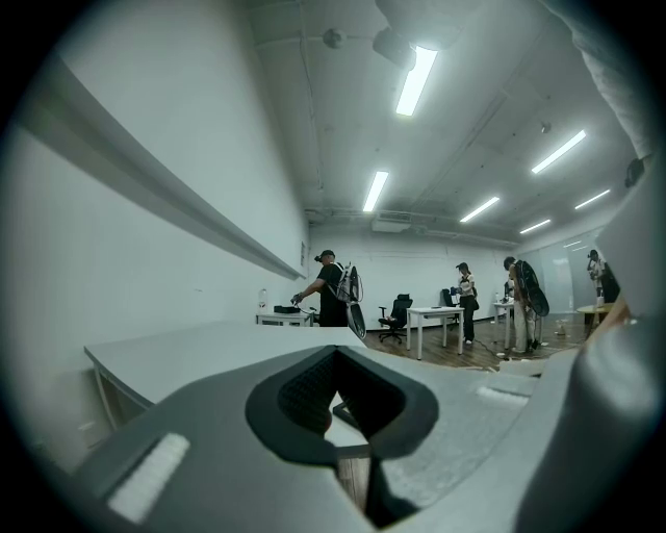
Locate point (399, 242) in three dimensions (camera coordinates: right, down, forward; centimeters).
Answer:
(180.6, -68.4, 410.1)

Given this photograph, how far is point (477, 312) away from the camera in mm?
3509

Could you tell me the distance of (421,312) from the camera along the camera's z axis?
1.997 meters

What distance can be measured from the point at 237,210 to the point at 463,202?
15.664 feet

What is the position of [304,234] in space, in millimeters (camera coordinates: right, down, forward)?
(-660, -736, 3513)

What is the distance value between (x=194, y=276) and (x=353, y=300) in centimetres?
148.7

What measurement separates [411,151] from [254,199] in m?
2.507

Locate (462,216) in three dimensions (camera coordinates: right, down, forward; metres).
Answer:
(3.880, -1.532, 3.824)

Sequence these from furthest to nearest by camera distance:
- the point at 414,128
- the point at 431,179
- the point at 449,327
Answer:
the point at 449,327, the point at 431,179, the point at 414,128

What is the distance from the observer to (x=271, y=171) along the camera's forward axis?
1.557 meters

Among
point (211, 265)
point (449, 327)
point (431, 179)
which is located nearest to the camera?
point (211, 265)

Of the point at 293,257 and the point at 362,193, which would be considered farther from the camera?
the point at 362,193

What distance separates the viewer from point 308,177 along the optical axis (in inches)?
102.75

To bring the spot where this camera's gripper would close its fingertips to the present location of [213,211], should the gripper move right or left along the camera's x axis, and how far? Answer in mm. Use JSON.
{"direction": "left", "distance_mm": 742}

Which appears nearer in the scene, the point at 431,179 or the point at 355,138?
the point at 355,138

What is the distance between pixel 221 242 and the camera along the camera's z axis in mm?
1033

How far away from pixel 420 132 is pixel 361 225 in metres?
2.679

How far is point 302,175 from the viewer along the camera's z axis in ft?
8.386

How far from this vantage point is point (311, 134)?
1.636 m

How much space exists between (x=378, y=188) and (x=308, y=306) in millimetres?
2954

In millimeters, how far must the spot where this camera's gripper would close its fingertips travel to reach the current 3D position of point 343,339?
798

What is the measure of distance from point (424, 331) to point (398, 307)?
3.336 feet

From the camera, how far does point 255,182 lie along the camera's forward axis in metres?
1.246

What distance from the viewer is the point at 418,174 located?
8.415 feet

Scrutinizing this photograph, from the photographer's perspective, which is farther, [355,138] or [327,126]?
[355,138]

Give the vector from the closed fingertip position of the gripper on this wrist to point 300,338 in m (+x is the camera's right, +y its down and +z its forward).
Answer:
(-0.190, 0.345, 0.705)

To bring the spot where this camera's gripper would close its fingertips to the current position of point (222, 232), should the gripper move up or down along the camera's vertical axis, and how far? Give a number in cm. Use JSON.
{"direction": "up", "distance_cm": 31.5}
